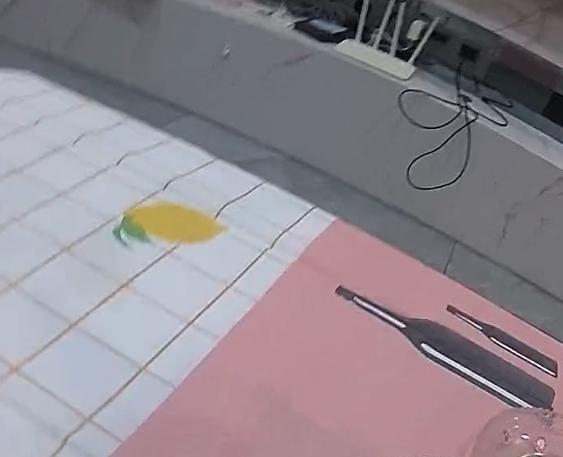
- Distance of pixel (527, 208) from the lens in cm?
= 134.5
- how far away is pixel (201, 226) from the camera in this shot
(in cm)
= 43.1
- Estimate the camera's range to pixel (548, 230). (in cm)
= 134.1
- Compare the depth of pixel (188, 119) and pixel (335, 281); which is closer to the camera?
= pixel (335, 281)
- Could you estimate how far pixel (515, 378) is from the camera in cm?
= 38.9
